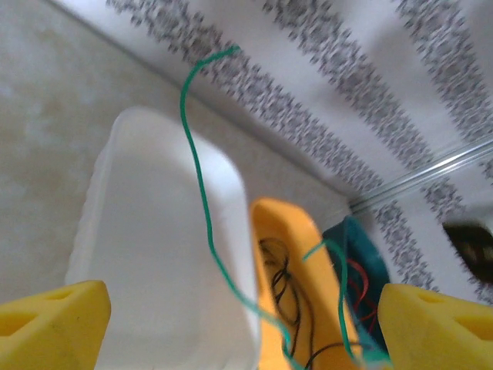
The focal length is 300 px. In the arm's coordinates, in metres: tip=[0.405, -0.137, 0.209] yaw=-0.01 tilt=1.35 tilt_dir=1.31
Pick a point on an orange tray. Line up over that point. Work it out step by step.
Orange tray: pixel (269, 231)
Where the gripper would land: below the image
Gap right in the image ≈ 0.229 m
Gap up in the image ≈ 0.230 m
Image right, in the arm's axes = (cos(yaw), sin(yaw)) = (cos(-0.01), sin(-0.01)) = (1.000, -0.010)
Image up, in the arm's axes = (-sin(yaw), cos(yaw)) = (0.010, 1.000)
Move = gap right × image right + gap up × image up = 0.229 × (1.000, -0.010) + 0.230 × (0.010, 1.000) = (0.231, 0.228) m
New position = tip + move = (0.405, -0.137) + (0.231, 0.228) = (0.636, 0.091) m
Length of the move = √(0.231² + 0.228²) = 0.325 m
Lined up before the move (within 0.02 m)? 0.325 ≥ 0.02, so no
